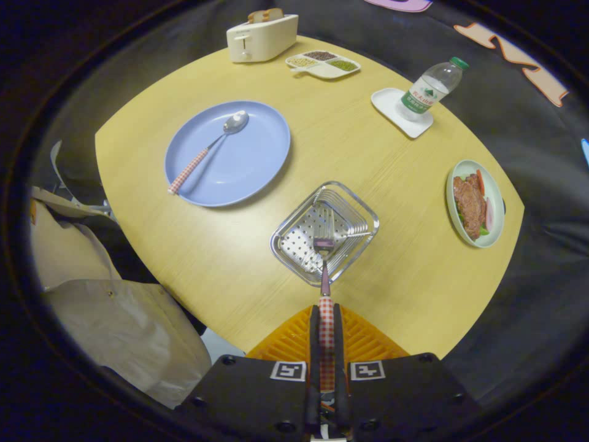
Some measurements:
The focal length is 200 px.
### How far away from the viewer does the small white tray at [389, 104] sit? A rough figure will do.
About 34 cm.

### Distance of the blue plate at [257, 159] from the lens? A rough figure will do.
About 31 cm.

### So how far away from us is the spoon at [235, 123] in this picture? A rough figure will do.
About 31 cm.

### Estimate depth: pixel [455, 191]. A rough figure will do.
About 29 cm.

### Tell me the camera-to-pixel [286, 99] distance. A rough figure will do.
About 34 cm.

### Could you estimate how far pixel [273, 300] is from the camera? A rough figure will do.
About 29 cm.

